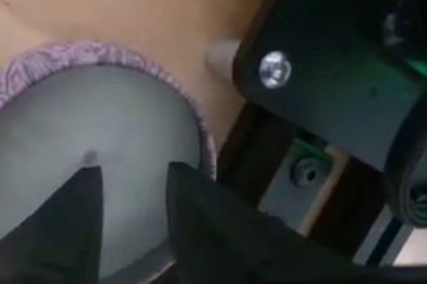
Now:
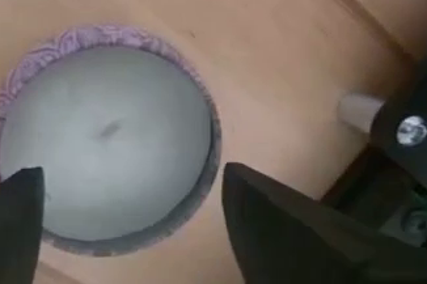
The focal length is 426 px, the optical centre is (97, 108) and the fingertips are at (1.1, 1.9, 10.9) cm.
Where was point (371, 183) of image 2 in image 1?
[258, 135]
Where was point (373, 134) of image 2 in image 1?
[237, 82]
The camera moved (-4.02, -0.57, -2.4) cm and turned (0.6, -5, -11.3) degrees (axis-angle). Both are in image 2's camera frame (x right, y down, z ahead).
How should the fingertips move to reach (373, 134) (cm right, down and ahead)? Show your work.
In image 1: (237, 82)
Lens distortion: small
Without the rotation = (237, 82) rotated by (-0.6, 5, 11.3) degrees = (281, 118)
Shift in x = 281 - 373 = -92 px
Pixels from centre = 281 - 97 = 184 px
Depth = (focal length * move right - pixels from centre * move ahead) / shift = (426 * (-4.02) - 184 * (-2.4)) / (-92) = (-1712.52 - (-441.6)) / (-92) = -1270.92 / (-92) = 13.8 cm
Right of the camera ≈ 9.1 cm
Down from the camera ≈ 0.8 cm
Offset = (right, down, depth) - fingertips = (9.1, 0.8, 13.8) - (1.1, 1.9, 10.9) = (8.0, -1.1, 2.9) cm
Is that point where the fingertips would close? no
